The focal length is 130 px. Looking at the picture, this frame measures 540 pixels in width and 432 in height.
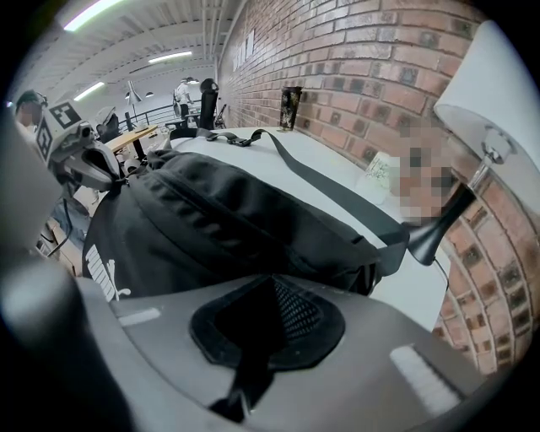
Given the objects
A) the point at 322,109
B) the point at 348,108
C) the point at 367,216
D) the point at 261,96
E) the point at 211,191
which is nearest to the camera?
the point at 211,191

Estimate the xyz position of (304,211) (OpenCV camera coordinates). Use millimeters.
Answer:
(27, -1, 104)

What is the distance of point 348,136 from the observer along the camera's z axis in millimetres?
334

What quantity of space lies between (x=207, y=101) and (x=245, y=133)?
49.18 inches

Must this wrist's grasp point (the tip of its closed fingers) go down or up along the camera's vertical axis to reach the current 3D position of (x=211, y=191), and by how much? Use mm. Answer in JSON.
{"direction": "up", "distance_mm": 73}

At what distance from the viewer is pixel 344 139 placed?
0.350 meters

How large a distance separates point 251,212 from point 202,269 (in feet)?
0.196

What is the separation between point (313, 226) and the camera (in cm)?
10.1

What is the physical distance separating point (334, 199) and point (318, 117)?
416 mm

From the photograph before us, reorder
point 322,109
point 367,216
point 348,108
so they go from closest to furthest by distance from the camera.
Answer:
point 367,216 → point 348,108 → point 322,109

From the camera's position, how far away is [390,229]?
0.459ft

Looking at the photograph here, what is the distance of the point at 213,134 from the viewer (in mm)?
373

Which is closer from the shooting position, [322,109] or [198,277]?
[198,277]

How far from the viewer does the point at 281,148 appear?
0.906 ft

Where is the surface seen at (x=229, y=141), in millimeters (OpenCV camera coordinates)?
(-124, -213, 341)

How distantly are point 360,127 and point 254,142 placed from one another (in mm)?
325

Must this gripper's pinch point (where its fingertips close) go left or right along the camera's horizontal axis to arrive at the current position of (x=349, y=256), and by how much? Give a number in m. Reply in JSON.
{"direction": "right", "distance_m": 0.070}

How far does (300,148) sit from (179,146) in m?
0.400

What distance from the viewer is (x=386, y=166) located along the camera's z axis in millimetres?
168

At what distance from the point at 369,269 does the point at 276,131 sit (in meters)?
0.587

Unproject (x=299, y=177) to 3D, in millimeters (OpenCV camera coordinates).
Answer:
(54, -69, 243)

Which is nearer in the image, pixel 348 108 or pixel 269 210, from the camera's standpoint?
pixel 269 210

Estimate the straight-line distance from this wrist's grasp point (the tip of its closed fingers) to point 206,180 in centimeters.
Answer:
10.6

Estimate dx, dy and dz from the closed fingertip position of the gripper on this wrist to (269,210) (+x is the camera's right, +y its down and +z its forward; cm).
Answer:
(0.5, -5.5, 0.0)

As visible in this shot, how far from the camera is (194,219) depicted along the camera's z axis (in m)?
0.091

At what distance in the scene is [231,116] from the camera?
2.037 meters

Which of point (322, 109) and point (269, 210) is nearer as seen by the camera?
point (269, 210)
